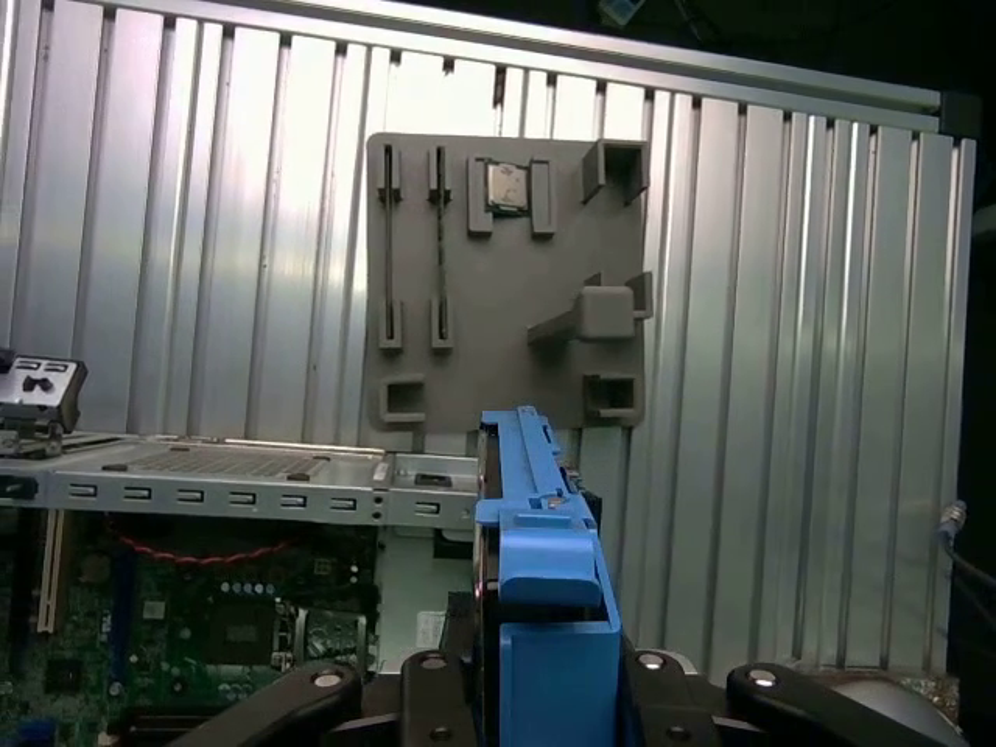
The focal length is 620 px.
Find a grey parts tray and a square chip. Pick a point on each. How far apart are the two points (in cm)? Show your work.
Grey parts tray: at (509, 296), depth ≈ 45.7 cm
Square chip: at (240, 638), depth ≈ 41.6 cm
Difference in the image plane ≈ 30.1 cm
Depth difference = 45.7 - 41.6 = 4.1 cm
Straight-line distance = √(difference in the image plane² + depth difference²) = √(30.1² + 4.1²) = 30.4 cm
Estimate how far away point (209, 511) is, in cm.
27.0
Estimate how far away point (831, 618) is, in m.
0.499
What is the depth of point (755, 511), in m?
0.492
